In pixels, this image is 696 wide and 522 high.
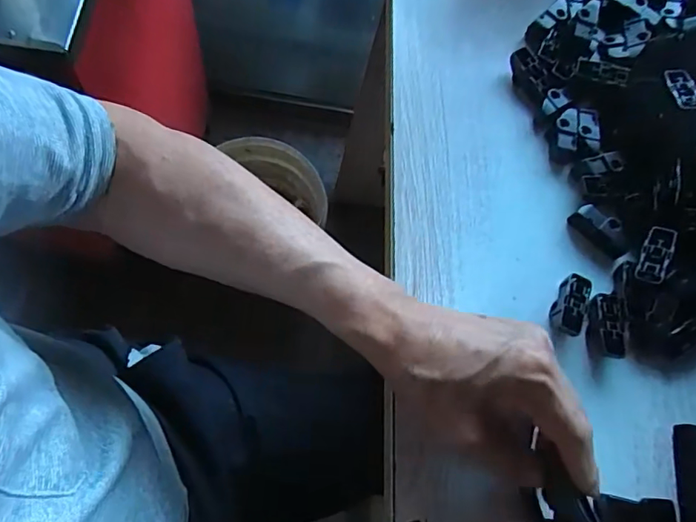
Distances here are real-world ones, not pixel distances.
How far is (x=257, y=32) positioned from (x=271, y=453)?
1086mm

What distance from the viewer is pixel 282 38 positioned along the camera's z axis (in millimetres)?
1271

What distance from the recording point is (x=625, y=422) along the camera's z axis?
1.177ft

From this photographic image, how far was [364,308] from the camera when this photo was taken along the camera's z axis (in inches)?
11.71

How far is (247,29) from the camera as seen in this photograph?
1188 mm

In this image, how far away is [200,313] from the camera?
3.242 ft

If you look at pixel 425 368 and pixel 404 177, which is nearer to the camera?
pixel 425 368

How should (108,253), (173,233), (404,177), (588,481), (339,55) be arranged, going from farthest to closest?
(339,55)
(108,253)
(404,177)
(173,233)
(588,481)

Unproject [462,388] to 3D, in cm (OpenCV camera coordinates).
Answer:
(6.1, 6.8, 27.5)

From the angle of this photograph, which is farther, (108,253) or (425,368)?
(108,253)

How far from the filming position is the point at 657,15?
17.69 inches

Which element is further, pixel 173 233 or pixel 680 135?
pixel 680 135

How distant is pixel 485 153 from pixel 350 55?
0.943m

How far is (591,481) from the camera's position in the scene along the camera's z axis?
279 mm

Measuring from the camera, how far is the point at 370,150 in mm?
1304

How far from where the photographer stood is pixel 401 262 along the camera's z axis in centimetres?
37.2

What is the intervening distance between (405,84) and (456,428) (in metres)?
0.279

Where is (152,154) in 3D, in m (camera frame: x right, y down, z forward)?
(-0.121, -0.066, 0.314)

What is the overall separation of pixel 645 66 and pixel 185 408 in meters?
0.481

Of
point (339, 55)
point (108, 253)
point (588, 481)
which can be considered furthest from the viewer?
point (339, 55)

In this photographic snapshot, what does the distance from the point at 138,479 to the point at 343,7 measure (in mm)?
1099

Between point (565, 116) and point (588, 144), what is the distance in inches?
1.18

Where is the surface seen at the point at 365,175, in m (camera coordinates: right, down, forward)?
(0.045, -0.221, 1.327)
